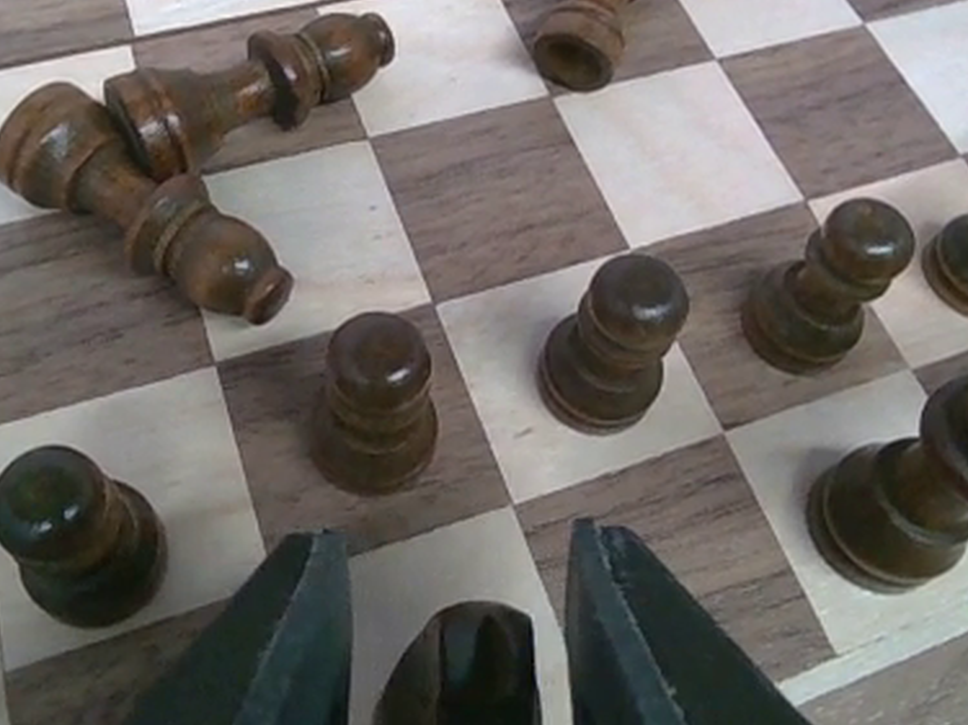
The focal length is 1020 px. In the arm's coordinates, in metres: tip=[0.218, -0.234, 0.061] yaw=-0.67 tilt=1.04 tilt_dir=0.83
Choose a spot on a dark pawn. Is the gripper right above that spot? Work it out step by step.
Dark pawn: pixel (78, 535)
Going straight down, the gripper lands at: (460, 591)
Gap right in the picture ≈ -0.037 m
Gap up in the picture ≈ 0.005 m
Picture right, in the arm's axes = (cos(yaw), sin(yaw)) = (cos(-0.67), sin(-0.67)) = (0.784, -0.621)
Picture up, in the arm's axes = (-sin(yaw), cos(yaw)) = (0.621, 0.784)
Move = gap right · picture right + gap up · picture up = -0.037 · (0.784, -0.621) + 0.005 · (0.621, 0.784) = (-0.026, 0.027) m
New position = tip + move = (0.218, -0.234) + (-0.026, 0.027) = (0.192, -0.207) m
Distance to move = √((-0.026)² + 0.027²) = 0.037 m
Lined up (within 0.02 m)? 0.037 ≥ 0.02, so no
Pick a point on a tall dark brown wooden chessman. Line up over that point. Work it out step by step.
Tall dark brown wooden chessman: pixel (63, 156)
Going straight down, the gripper lands at: (460, 591)
Gap right in the picture ≈ -0.050 m
Gap up in the picture ≈ 0.057 m
Picture right, in the arm's axes = (cos(yaw), sin(yaw)) = (cos(-0.67), sin(-0.67)) = (0.784, -0.621)
Picture up, in the arm's axes = (-sin(yaw), cos(yaw)) = (0.621, 0.784)
Move = gap right · picture right + gap up · picture up = -0.050 · (0.784, -0.621) + 0.057 · (0.621, 0.784) = (-0.004, 0.076) m
New position = tip + move = (0.218, -0.234) + (-0.004, 0.076) = (0.214, -0.158) m
Distance to move = √((-0.004)² + 0.076²) = 0.076 m
Lined up to begin with (within 0.02 m)? 0.076 ≥ 0.02, so no
